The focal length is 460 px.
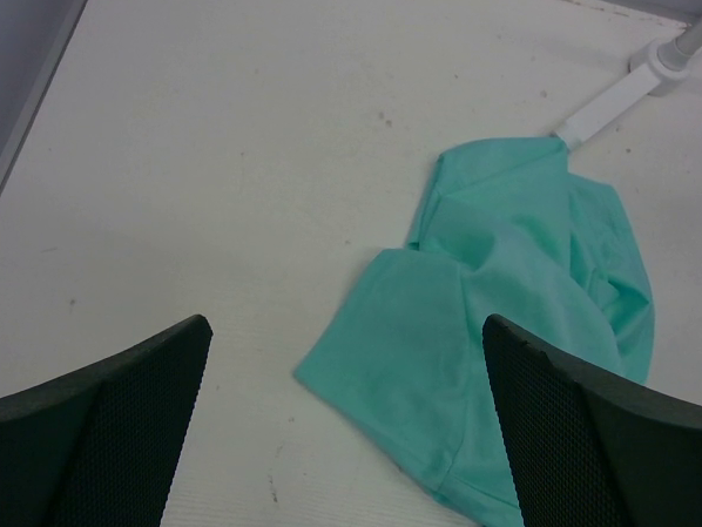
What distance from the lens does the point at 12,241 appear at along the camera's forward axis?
1.214ft

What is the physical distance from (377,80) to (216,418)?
1.150 ft

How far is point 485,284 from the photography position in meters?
0.335

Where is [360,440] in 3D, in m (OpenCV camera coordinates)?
(0.008, 0.138, 0.353)

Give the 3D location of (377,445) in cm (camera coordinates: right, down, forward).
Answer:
(2.1, 14.2, 35.3)

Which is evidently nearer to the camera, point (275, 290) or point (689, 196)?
point (275, 290)

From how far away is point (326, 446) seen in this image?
1.144ft

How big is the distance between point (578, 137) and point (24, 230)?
506mm

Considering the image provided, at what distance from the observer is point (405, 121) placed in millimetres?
454

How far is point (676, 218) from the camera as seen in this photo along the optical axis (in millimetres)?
461

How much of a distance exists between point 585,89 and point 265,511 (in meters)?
0.523

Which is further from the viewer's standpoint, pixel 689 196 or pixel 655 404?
pixel 689 196

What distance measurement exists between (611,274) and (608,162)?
138 millimetres

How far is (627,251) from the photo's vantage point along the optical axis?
1.422 feet

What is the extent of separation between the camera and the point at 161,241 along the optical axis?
38.5 centimetres

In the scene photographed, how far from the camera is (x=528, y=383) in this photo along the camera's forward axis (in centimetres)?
11.0

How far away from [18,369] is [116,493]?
314mm

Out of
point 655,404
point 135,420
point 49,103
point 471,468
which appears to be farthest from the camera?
point 49,103

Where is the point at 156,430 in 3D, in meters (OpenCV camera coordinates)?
(-0.049, 0.042, 0.114)

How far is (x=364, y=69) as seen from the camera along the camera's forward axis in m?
0.469

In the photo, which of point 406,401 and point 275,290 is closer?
point 406,401

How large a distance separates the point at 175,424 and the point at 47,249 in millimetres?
318

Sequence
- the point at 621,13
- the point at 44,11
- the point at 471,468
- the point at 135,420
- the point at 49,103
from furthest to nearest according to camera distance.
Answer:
the point at 621,13, the point at 44,11, the point at 49,103, the point at 471,468, the point at 135,420
